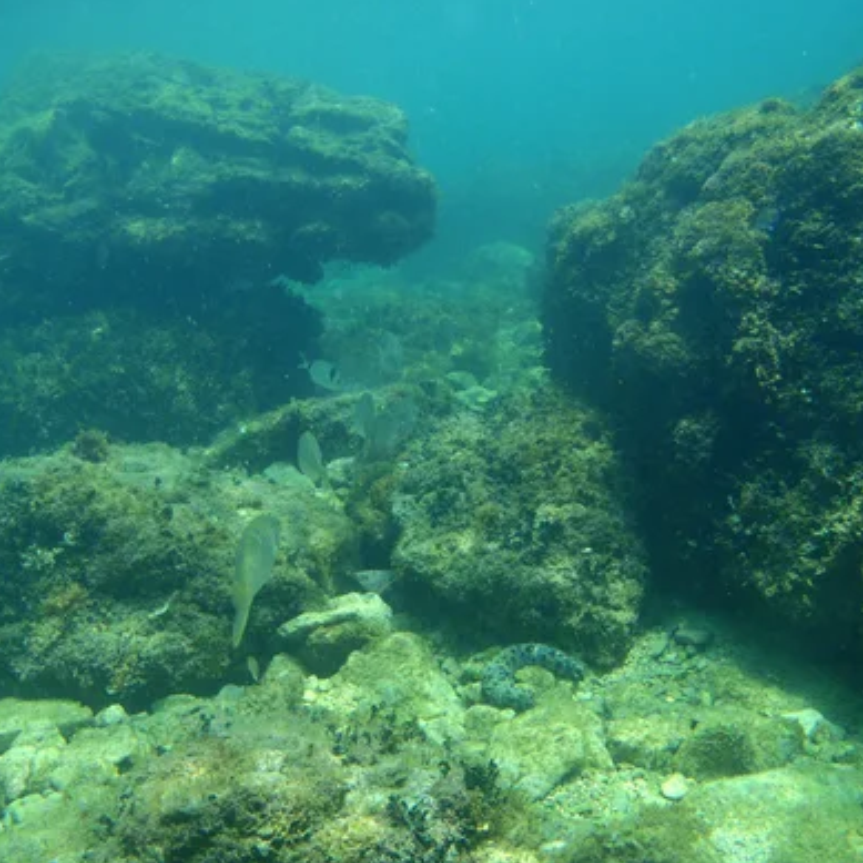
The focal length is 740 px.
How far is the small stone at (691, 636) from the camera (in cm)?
550.0
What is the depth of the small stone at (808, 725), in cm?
435.5
